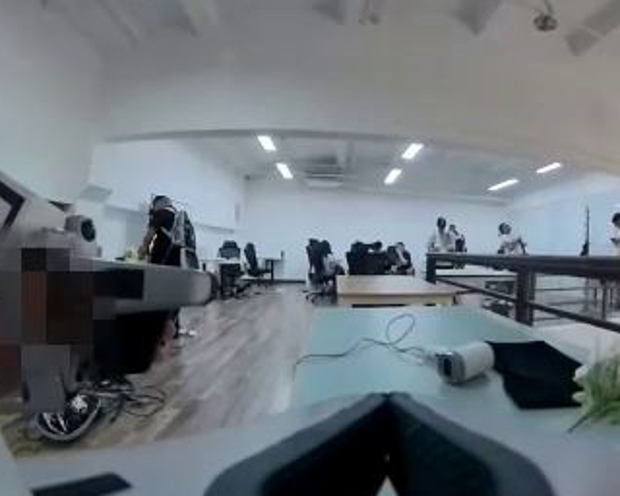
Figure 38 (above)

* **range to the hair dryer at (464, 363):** 0.5 meters
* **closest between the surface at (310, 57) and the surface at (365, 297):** the surface at (365, 297)
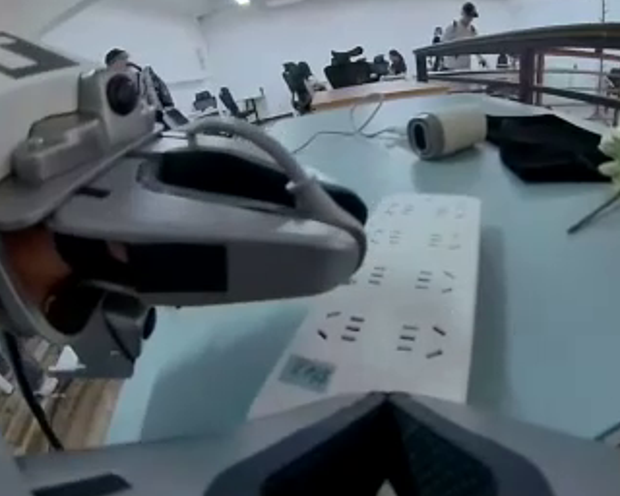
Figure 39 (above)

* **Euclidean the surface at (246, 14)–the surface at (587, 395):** 7.3 meters
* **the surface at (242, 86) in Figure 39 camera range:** 6.0 meters
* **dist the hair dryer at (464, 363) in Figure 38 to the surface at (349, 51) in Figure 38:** 3.1 meters
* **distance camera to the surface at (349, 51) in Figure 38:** 2.6 meters
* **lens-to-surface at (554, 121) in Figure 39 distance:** 0.4 meters
